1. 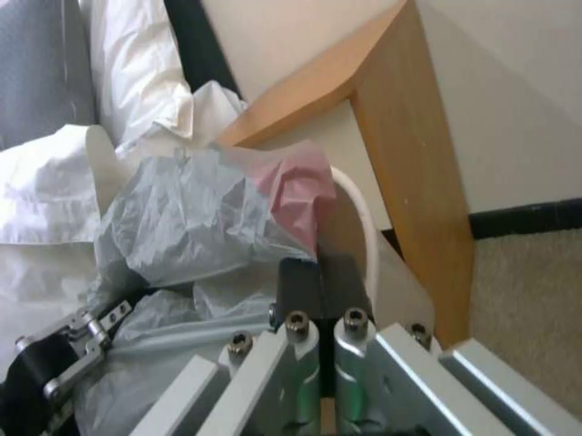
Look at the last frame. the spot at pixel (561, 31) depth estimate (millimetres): 465
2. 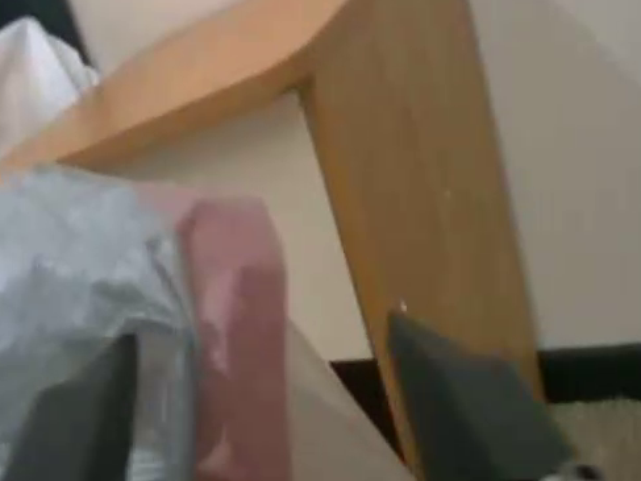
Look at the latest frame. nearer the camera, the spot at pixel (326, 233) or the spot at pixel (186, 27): spot at pixel (326, 233)
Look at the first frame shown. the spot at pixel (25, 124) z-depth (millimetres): 640
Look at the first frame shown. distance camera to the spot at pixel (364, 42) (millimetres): 445
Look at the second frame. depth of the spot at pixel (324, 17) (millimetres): 415
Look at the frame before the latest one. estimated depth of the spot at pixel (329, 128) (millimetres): 371
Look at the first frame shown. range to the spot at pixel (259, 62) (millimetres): 767
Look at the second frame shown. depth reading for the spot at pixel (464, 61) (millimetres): 630
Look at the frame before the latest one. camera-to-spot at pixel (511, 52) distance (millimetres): 506
